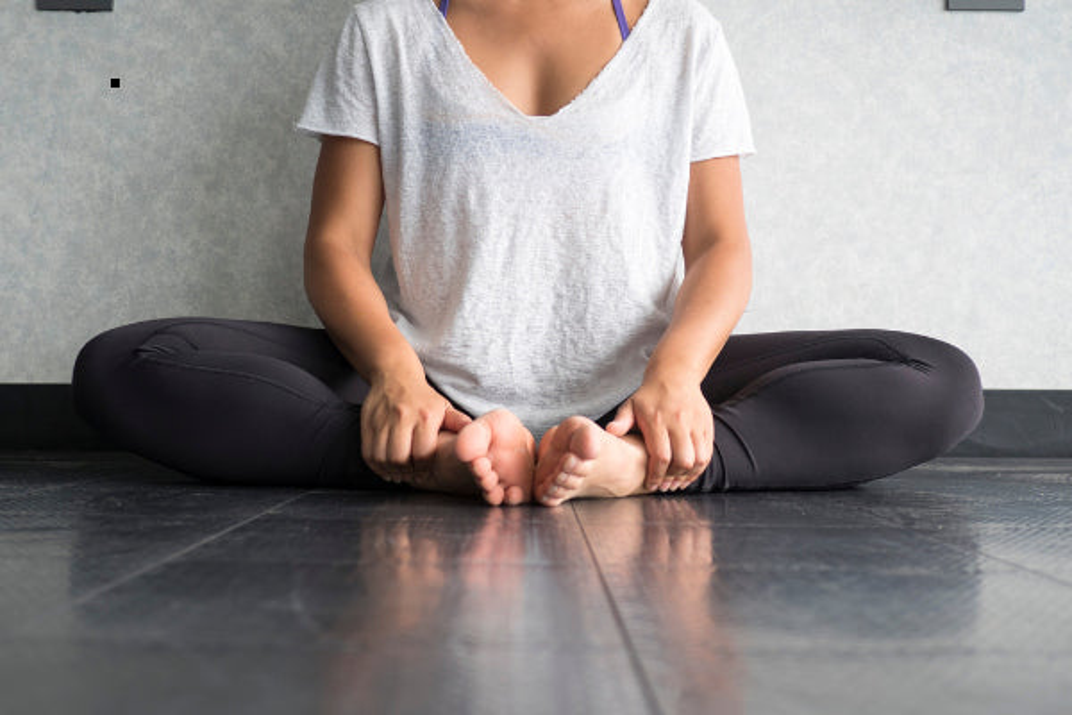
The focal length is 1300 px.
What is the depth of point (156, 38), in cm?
182.4
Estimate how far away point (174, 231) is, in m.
1.834
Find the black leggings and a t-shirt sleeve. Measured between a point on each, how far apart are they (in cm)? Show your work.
Black leggings: at (317, 404), depth ~ 129.3 cm
T-shirt sleeve: at (719, 102), depth ~ 150.0 cm
Offset in the image plane ~ 54.7 cm
Depth offset = 150.0 - 129.3 = 20.7 cm
Total distance = sqrt(offset in the image plane**2 + depth offset**2) = sqrt(54.7**2 + 20.7**2) = 58.5 cm
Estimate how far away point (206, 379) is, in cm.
128.3
